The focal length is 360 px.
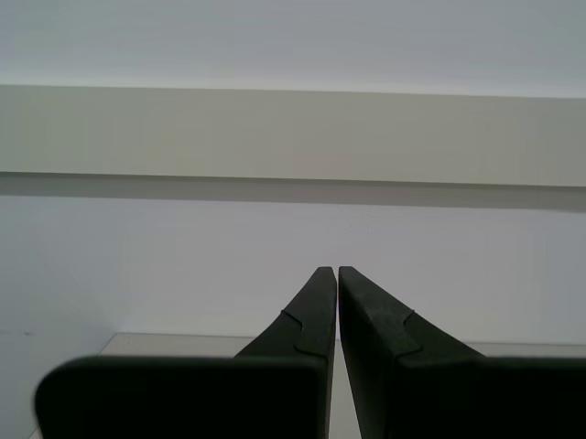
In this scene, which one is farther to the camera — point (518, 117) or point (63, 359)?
point (63, 359)

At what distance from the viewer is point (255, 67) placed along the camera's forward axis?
513 millimetres

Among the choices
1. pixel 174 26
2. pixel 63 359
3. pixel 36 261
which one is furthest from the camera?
pixel 63 359

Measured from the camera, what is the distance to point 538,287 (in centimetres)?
64.5

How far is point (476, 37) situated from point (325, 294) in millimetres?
560

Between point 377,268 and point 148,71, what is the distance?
0.472m

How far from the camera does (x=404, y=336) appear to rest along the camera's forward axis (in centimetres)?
6.4

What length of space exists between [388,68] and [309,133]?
148 millimetres

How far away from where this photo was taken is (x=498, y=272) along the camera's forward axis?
0.635 meters

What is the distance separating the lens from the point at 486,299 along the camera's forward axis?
65.2cm

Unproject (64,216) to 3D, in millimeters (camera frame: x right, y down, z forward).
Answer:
(-390, -12, 594)

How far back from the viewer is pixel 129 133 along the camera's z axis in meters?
0.510

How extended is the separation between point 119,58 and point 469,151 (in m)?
0.520

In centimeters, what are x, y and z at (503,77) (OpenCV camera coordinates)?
(29.3, -21.2, 52.1)

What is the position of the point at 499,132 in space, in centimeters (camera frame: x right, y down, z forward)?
(28.8, -13.2, 52.1)

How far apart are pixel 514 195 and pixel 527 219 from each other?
0.053 meters

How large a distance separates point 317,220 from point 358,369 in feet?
1.718

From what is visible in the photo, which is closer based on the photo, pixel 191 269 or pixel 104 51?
pixel 104 51

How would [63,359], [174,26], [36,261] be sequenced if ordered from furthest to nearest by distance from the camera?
1. [63,359]
2. [36,261]
3. [174,26]

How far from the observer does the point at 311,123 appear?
50.9 cm

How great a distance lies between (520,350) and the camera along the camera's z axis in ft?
2.132

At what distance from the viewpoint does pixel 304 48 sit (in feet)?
1.665

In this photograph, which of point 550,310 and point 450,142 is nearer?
point 450,142
